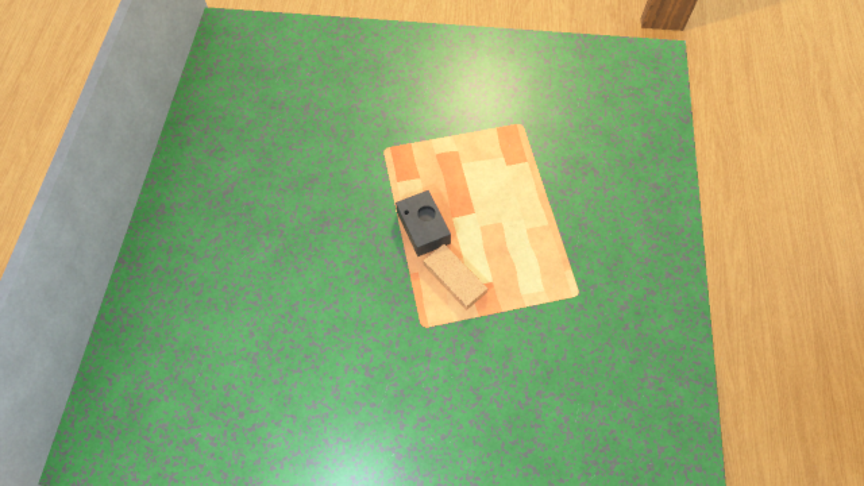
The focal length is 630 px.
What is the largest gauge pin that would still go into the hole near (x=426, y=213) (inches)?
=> 1.3
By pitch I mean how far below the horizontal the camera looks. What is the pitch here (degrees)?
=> 64
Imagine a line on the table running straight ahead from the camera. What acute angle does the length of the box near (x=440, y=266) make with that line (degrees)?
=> 40
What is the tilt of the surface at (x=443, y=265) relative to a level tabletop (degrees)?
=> 0
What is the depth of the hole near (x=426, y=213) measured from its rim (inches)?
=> 0.5
